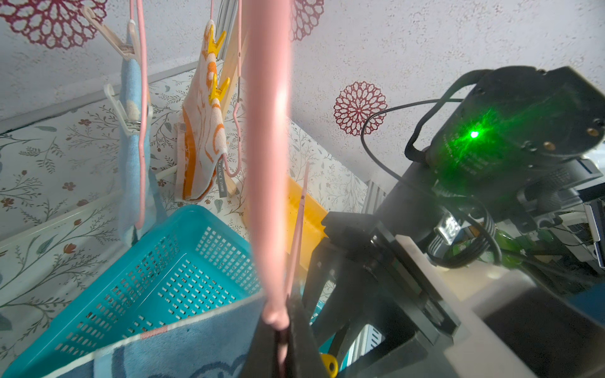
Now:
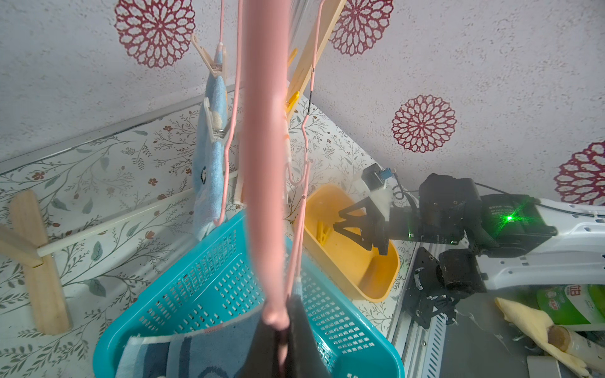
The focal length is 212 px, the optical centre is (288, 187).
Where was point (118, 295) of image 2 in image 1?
[31, 325]
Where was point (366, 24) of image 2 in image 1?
[302, 9]
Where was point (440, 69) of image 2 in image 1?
[371, 57]
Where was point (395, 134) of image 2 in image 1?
[337, 120]
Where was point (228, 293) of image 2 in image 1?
[175, 297]
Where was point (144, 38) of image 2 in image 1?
[34, 10]
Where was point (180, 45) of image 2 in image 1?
[89, 22]
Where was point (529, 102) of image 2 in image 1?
[440, 88]
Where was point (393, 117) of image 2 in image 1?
[334, 103]
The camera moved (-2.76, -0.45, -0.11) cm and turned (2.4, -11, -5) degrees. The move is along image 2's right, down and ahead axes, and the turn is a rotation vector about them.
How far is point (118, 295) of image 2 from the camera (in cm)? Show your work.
Same point in image 1: (31, 325)
Lens distortion: small, but non-square pixels can throw off triangulation
Depth by eye ≈ 32.8 cm
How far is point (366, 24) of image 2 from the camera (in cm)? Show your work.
Same point in image 1: (302, 9)
Lens distortion: small, but non-square pixels can throw off triangulation
Depth by eye ≈ 63.0 cm
